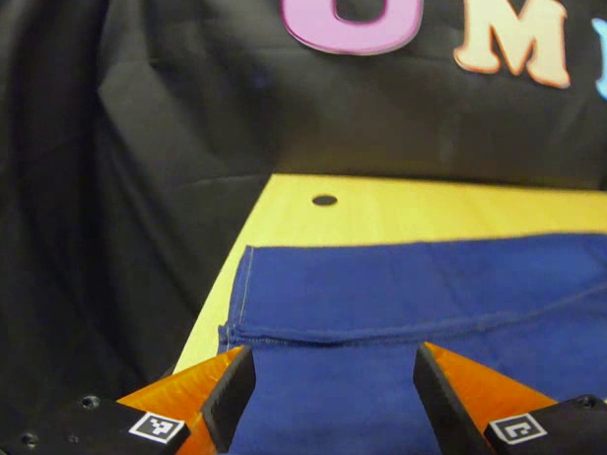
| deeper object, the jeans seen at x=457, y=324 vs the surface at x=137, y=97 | the surface at x=137, y=97 |
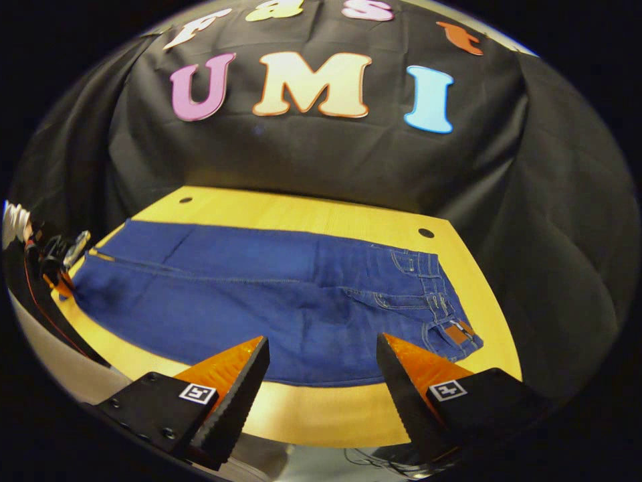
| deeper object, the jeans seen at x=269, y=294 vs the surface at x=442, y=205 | the surface at x=442, y=205 |
